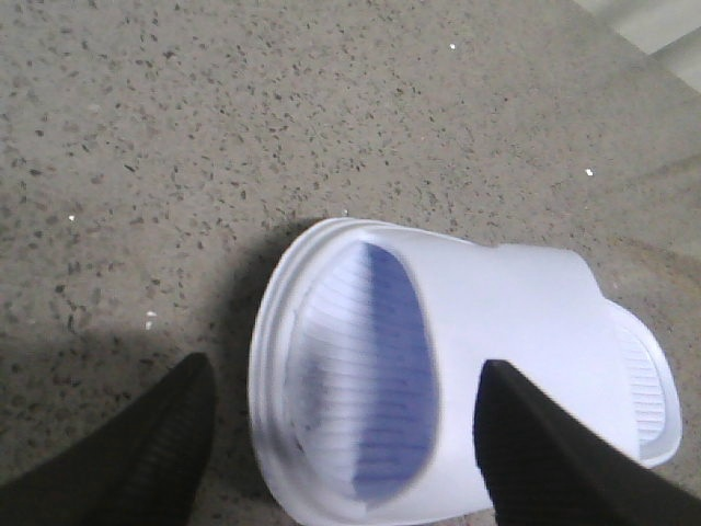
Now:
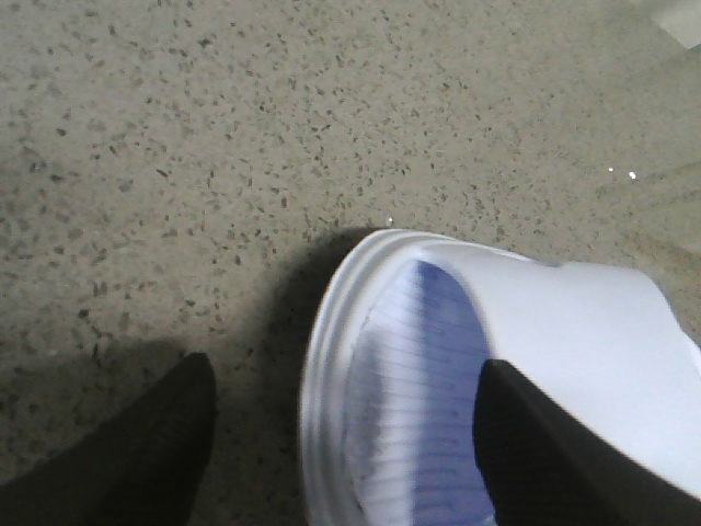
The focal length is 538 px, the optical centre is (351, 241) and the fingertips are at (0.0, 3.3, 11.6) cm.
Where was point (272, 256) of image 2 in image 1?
[232, 242]
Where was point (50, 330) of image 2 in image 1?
[30, 302]
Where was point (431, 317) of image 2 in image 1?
[379, 295]
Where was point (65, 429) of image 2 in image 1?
[44, 387]
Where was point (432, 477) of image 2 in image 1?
[379, 435]
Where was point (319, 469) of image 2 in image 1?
[265, 418]
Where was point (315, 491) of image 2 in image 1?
[262, 435]
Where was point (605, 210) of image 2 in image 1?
[560, 205]
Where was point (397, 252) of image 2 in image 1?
[342, 235]
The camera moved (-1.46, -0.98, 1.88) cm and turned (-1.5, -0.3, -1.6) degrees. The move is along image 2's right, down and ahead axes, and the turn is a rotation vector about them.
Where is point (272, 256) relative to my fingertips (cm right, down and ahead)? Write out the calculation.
Same point in image 1: (232, 242)
Lens distortion: small
Without the rotation = (232, 242) rotated by (1.5, 0.3, 1.6) degrees = (235, 225)
Shift in x = 235 − 272 = -37 px
Pixels from centre = 235 − 351 = -116 px
Depth = (focal length × move right − pixels from centre × move ahead) / shift = (538 × (-1.46) − (-116) × 1.88) / (-37) = (-785.48 − (-218.08)) / (-37) = -567.4 / (-37) = 15.3 cm
Right of the camera = (x − centre x) × depth / focal length = (272 − 351) × 15.3 / 538 = -2.2 cm
Down from the camera = (y − centre y) × depth / focal length = (256 − 241) × 15.3 / 538 = 0.4 cm
From the fingertips = (right, down, depth) − fingertips = (-2.2, 0.4, 15.3) − (0.0, 3.3, 11.6) = (-2.2, -2.9, 3.7) cm
If I closed now, would that point be between the fingertips? no
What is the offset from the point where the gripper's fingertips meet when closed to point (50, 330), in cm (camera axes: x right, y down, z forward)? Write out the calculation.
Same point in image 1: (30, 302)
Lens distortion: small
Without the rotation = (30, 302) rotated by (1.5, 0.3, 1.6) degrees = (33, 279)
Shift in y = 279 − 330 = -51 px
Pixels from centre = 279 − 241 = 38 px
Depth = (focal length × move down − pixels from centre × move ahead) / shift = (538 × (-0.98) − 38 × 1.88) / (-51) = (-527.24 − 71.44) / (-51) = -598.68 / (-51) = 11.7 cm
Right of the camera ≈ -6.4 cm
Down from the camera ≈ 1.9 cm
From the fingertips = (right, down, depth) − fingertips = (-6.4, 1.9, 11.7) − (0.0, 3.3, 11.6) = (-6.4, -1.4, 0.1) cm
If I closed now, would that point be between the fingertips? no
